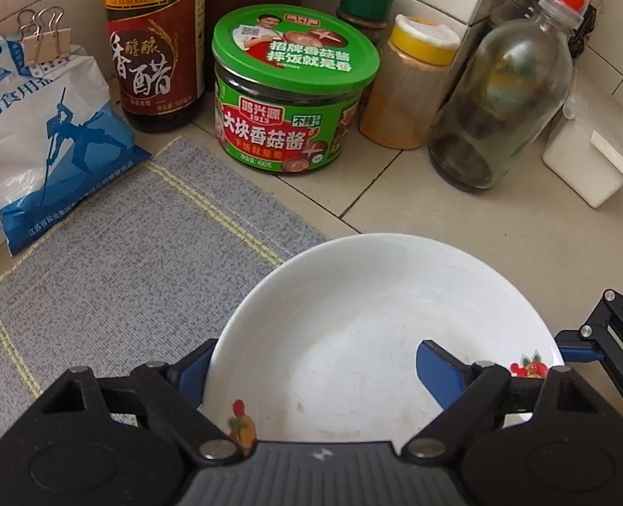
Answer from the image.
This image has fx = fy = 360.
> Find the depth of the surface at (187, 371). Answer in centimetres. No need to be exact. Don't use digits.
Eleven centimetres.
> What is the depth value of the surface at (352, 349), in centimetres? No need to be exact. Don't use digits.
Sixteen centimetres.
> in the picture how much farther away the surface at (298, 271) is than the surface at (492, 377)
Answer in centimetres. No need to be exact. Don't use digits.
Seven centimetres.
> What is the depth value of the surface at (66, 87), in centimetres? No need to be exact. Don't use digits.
Sixteen centimetres.
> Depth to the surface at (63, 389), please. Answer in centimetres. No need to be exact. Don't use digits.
Eight centimetres.
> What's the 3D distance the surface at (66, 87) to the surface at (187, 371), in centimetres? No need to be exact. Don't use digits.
Eighteen centimetres.
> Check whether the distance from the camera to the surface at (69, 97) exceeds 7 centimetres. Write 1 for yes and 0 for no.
1
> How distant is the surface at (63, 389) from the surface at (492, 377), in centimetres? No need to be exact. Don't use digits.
Twelve centimetres.
